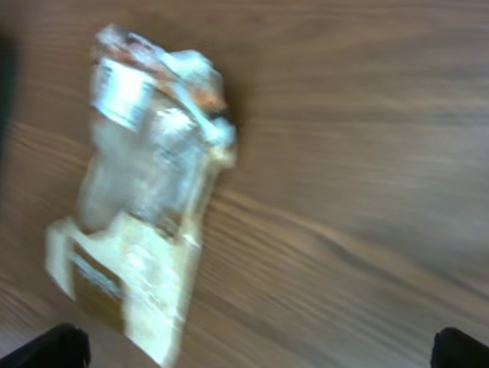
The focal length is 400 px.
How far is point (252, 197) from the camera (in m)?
0.265
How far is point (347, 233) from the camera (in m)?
0.231
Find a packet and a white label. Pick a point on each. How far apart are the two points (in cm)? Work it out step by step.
Packet: at (125, 245), depth ≈ 28.4 cm
White label: at (125, 89), depth ≈ 28.6 cm
Difference in the image plane ≈ 11.2 cm
Depth difference = 28.6 − 28.4 = 0.2 cm
Straight-line distance = √(difference in the image plane² + depth difference²) = √(11.2² + 0.2²) = 11.2 cm
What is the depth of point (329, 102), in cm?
24.0
